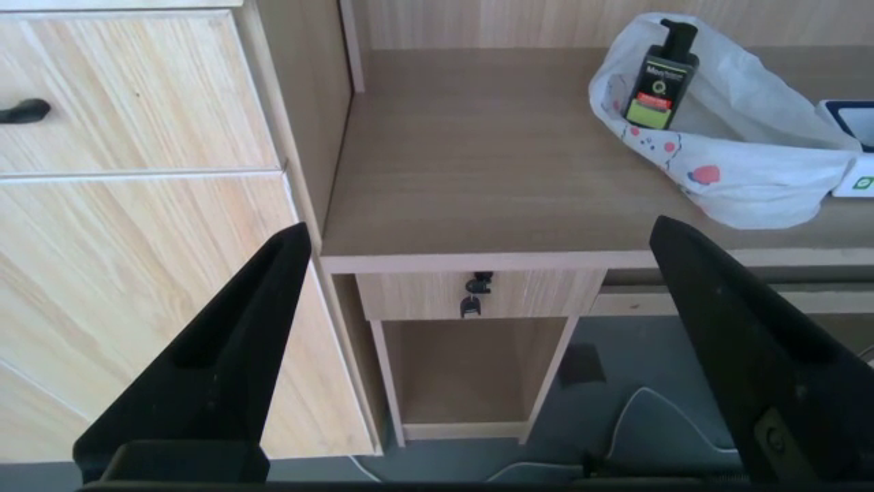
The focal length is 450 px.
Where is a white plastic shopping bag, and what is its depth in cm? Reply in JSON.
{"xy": [754, 156], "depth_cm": 45.9}
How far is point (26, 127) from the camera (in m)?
0.354
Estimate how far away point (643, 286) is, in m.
0.569
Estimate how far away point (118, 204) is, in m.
0.415
